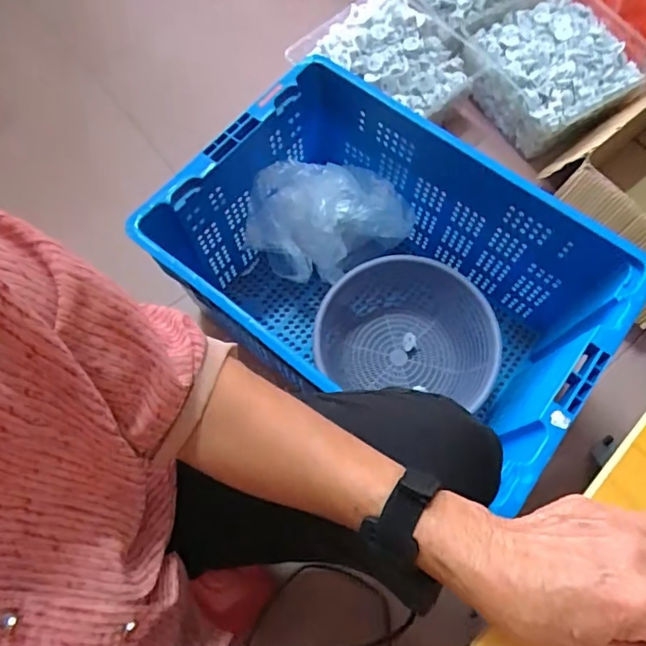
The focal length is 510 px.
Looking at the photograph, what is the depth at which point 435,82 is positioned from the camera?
0.992m

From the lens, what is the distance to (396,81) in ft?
3.172

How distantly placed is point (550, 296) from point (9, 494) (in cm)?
77.3

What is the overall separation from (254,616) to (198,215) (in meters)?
0.566

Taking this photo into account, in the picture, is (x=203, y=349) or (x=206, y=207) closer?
(x=203, y=349)

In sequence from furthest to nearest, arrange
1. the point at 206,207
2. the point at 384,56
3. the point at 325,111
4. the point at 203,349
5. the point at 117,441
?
the point at 384,56 → the point at 325,111 → the point at 206,207 → the point at 203,349 → the point at 117,441

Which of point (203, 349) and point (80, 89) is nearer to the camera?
point (203, 349)

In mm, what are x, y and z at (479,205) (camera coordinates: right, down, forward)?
(238, -178, 756)

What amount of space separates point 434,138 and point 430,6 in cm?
49.5

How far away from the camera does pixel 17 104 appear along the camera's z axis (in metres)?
1.479

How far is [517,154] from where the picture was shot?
3.555 ft

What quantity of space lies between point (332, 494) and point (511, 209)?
0.546 metres

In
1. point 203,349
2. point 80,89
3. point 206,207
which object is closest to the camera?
point 203,349

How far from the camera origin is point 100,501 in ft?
1.131

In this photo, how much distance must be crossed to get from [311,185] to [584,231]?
1.309 feet

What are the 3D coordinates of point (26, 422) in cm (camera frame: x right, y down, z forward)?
(-15.1, 5.1, 26.7)

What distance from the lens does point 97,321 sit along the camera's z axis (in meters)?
0.285

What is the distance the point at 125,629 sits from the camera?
1.098ft

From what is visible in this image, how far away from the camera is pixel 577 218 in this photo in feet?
2.137

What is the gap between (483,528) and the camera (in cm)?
29.2

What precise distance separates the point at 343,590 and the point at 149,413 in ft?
1.975

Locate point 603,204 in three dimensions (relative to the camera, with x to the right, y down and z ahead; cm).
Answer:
(47.6, -20.2, 84.1)

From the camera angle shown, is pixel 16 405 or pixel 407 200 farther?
pixel 407 200
